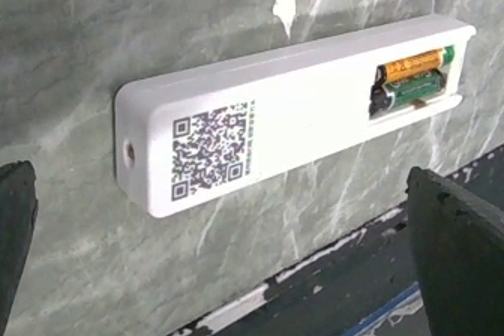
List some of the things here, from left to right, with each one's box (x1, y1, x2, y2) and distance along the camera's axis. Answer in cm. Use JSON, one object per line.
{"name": "battery", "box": [370, 69, 446, 117], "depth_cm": 23.4}
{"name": "battery", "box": [376, 46, 454, 82], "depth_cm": 23.2}

